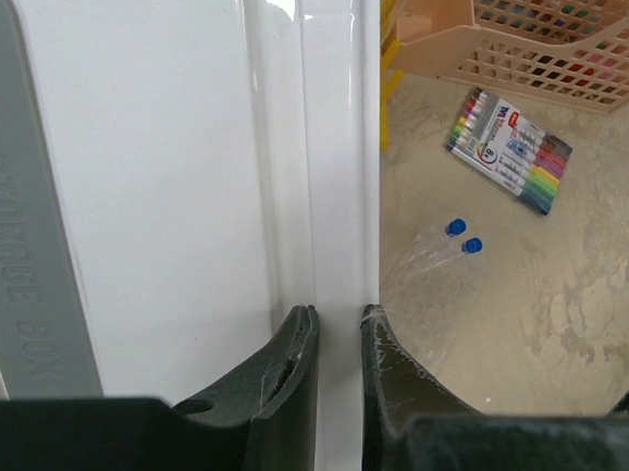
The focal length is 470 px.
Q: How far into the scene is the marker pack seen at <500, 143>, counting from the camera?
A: ~525 millimetres
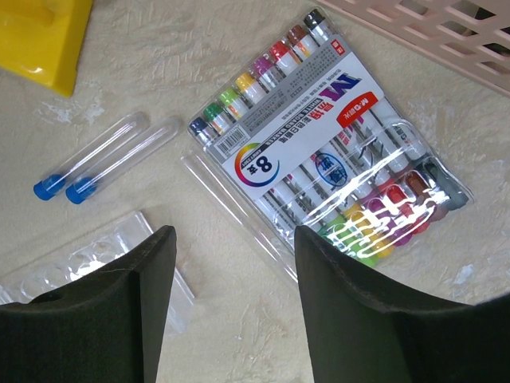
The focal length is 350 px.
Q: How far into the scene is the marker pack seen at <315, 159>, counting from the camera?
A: ~198 millimetres
